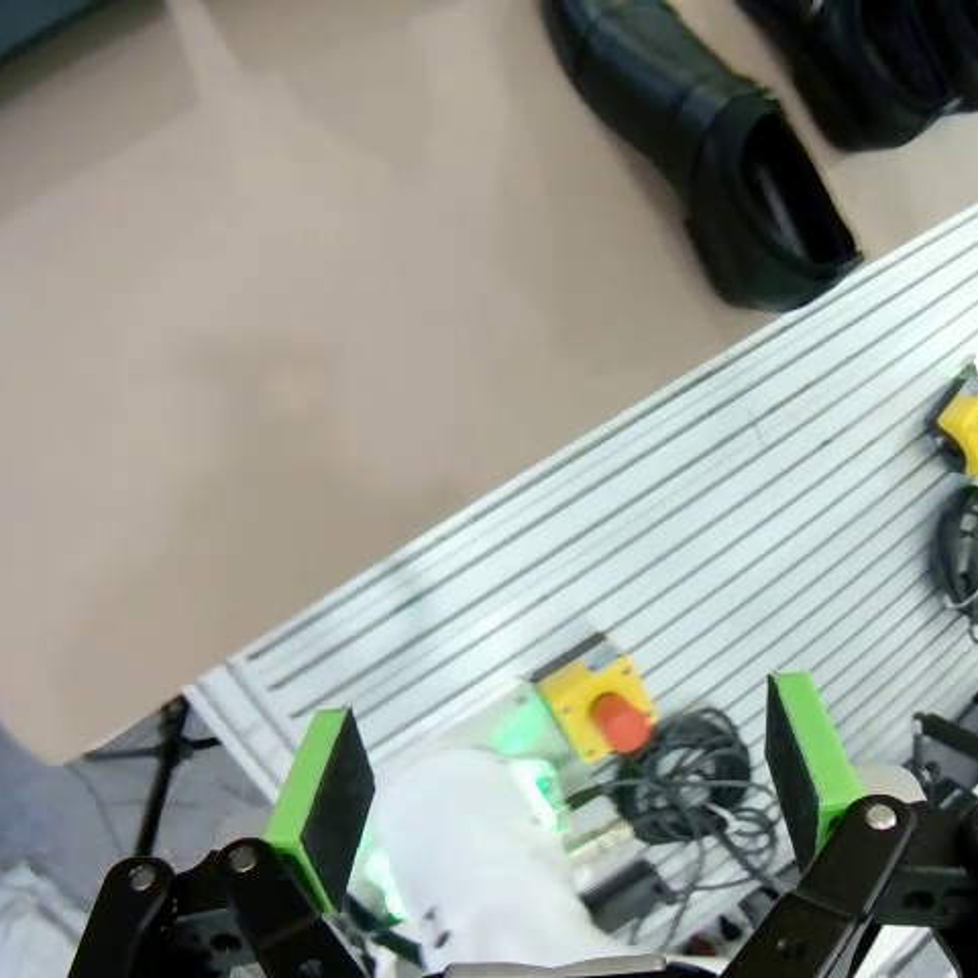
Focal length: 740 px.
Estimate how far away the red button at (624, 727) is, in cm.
59.2
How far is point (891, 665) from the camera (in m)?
0.779
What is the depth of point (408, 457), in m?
0.415
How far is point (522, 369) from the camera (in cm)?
42.8
